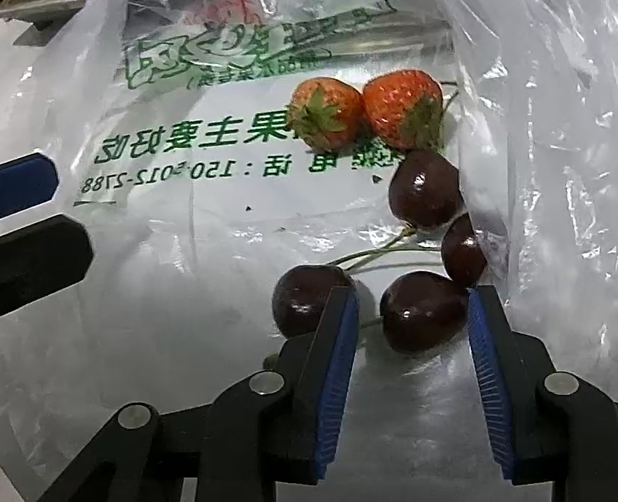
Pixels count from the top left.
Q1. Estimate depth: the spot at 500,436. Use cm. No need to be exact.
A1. 7 centimetres

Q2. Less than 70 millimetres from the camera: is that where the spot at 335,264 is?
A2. No

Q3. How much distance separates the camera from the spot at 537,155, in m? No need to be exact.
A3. 0.10 metres

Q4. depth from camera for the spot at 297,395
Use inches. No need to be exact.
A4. 3 inches

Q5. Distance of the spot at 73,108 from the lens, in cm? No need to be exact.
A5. 19 centimetres

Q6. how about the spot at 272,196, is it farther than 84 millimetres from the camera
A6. Yes

